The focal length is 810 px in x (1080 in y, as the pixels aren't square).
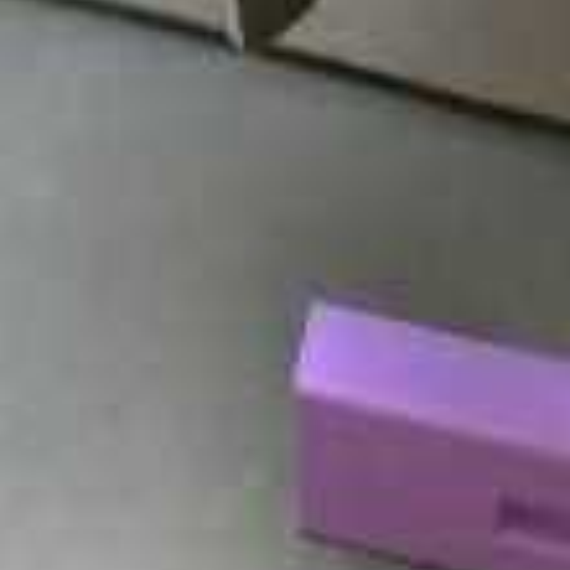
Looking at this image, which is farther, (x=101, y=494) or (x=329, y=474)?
(x=101, y=494)

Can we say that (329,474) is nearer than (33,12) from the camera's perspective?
Yes

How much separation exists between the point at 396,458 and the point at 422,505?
0.01 metres

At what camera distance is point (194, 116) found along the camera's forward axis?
0.990ft

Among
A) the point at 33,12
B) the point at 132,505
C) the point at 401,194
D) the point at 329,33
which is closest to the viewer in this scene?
the point at 132,505

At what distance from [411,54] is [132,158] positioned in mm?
104

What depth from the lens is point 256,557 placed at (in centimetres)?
21.6

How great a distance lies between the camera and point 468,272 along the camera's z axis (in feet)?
0.86

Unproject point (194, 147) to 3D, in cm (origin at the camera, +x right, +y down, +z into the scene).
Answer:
(-3.1, -3.6, 29.4)

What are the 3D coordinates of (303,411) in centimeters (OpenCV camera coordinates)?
(0.5, 2.2, 18.3)

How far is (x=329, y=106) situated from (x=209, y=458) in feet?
0.39

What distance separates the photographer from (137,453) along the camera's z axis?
0.766ft

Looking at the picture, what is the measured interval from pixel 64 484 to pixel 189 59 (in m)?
0.14

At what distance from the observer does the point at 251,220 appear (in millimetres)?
276

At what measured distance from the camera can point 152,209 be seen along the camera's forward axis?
0.28 meters

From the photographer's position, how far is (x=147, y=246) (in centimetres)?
27.2

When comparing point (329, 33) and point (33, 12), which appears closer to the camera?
point (329, 33)

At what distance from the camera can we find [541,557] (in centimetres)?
19.4

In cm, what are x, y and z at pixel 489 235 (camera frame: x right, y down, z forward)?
(7.0, -1.3, 26.9)

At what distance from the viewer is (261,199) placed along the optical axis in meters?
0.28

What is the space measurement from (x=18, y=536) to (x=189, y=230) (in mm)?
90

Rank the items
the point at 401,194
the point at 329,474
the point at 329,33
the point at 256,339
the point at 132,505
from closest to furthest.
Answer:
the point at 329,474
the point at 132,505
the point at 256,339
the point at 401,194
the point at 329,33
